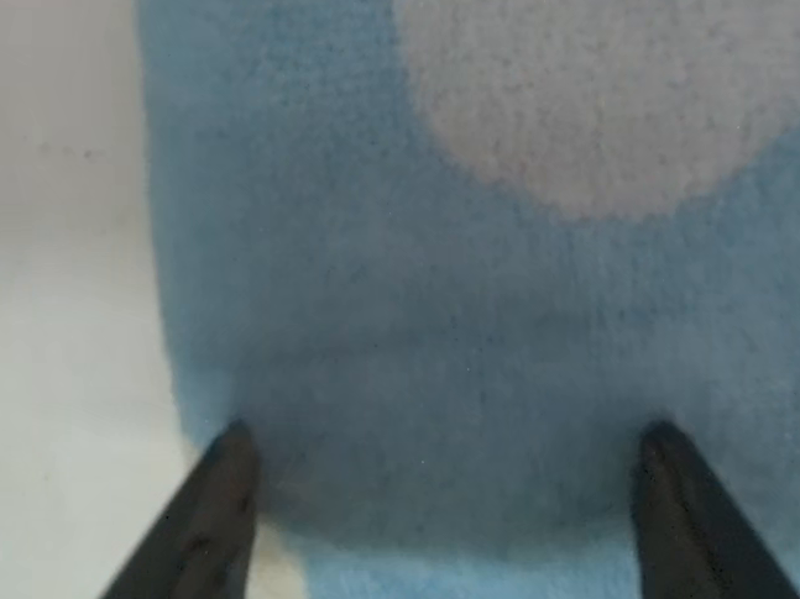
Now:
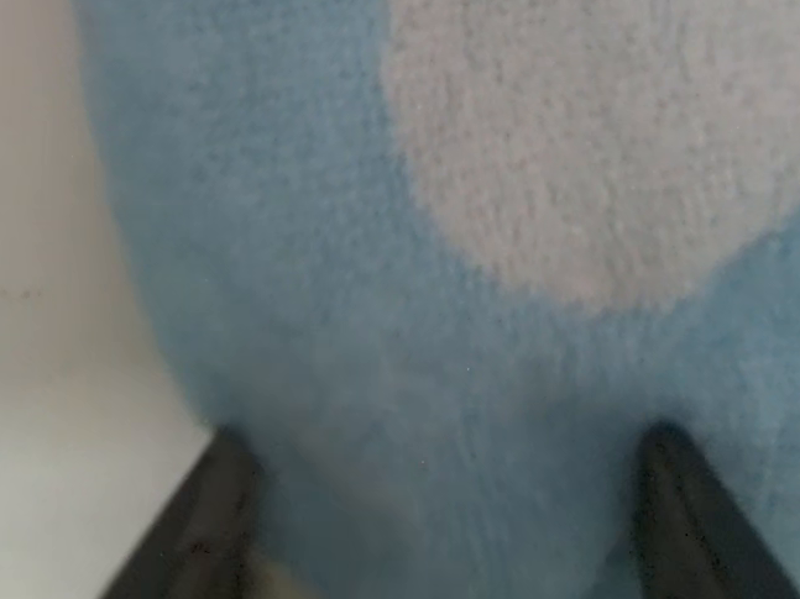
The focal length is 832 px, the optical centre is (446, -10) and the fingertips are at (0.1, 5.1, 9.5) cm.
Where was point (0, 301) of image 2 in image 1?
[65, 158]
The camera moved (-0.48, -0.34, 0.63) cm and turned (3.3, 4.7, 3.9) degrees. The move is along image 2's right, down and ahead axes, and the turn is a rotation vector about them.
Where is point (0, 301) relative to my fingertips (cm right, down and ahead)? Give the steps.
Same point in image 1: (65, 158)
Lens distortion: small, but non-square pixels can throw off triangulation
Depth ≈ 9.6 cm
Right of the camera ≈ -5.1 cm
Down from the camera ≈ 3.3 cm
From the fingertips = (right, down, depth) - fingertips = (-5.1, 3.3, 9.6) - (0.1, 5.1, 9.5) = (-5.2, -1.8, 0.1) cm
Between the fingers? no
